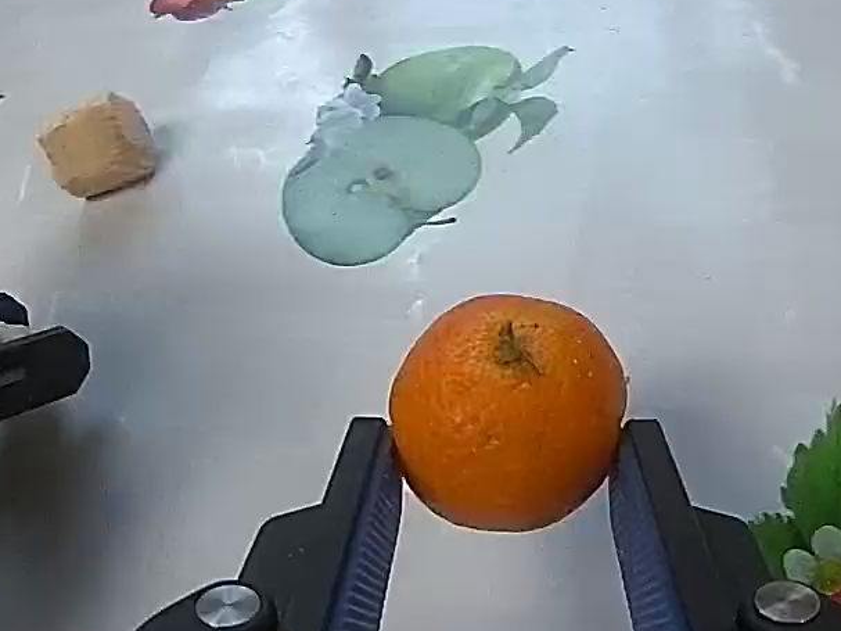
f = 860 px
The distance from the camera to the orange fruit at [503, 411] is 10.7cm.
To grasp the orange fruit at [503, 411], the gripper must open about 3.1cm.
